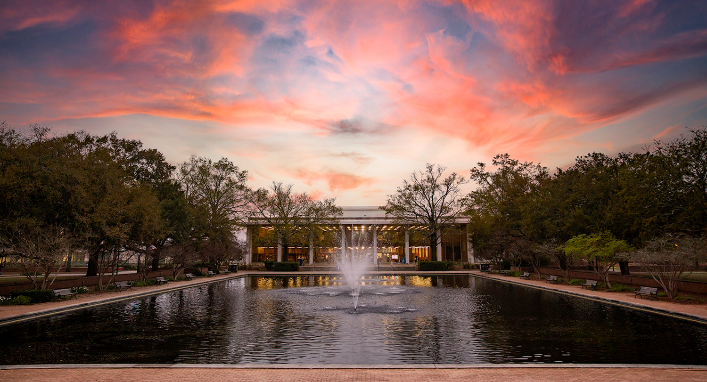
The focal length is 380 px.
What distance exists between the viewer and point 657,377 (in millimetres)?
8602

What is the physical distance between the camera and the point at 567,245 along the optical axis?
30.3m

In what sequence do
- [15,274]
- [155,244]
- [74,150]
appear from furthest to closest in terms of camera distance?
1. [15,274]
2. [155,244]
3. [74,150]

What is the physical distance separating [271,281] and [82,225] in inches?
691

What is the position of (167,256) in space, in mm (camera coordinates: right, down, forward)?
(-17378, 6151, 35750)

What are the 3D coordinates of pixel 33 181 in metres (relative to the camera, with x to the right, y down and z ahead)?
(-18.09, -0.53, 21.69)

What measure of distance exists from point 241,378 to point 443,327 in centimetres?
865

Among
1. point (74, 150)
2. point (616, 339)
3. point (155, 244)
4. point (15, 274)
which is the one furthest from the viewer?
point (15, 274)

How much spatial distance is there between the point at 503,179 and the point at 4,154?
46.2 metres

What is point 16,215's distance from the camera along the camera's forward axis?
71.8 ft

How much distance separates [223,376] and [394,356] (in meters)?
4.51

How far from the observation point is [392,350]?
1123 cm

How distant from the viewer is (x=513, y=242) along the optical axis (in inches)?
1544

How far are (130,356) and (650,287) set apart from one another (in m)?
27.3

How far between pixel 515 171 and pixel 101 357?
147ft

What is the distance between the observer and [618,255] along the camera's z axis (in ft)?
80.6

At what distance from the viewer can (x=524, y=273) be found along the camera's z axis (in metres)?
37.7

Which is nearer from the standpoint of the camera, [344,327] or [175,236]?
[344,327]

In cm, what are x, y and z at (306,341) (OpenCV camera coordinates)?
(-154, 487, 1243)

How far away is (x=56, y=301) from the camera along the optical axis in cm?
2108

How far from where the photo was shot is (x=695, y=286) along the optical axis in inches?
866

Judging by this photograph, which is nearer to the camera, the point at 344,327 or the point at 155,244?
the point at 344,327
